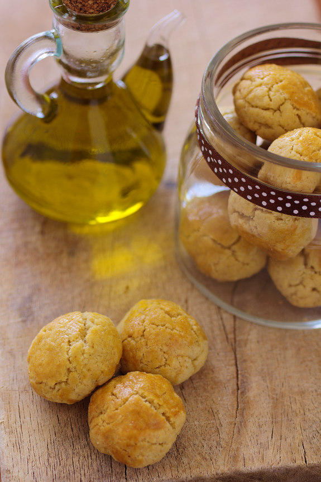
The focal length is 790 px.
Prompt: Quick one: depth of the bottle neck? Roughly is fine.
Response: around 40 centimetres

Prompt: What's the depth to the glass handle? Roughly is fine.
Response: around 40 centimetres

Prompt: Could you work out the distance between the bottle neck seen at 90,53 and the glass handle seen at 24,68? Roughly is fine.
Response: around 3 centimetres

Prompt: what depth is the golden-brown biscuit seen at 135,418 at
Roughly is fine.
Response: around 36 centimetres

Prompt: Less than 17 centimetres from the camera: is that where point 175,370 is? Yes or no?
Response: no

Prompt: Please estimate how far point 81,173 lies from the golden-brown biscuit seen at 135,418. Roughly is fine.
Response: around 14 centimetres

